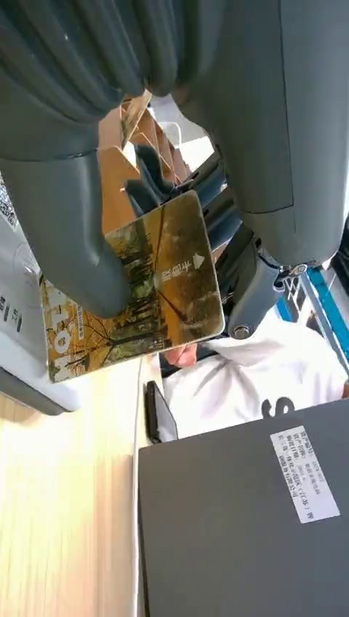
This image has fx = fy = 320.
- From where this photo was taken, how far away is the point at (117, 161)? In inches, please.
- The point at (117, 161) is at a depth of 9.3 inches.
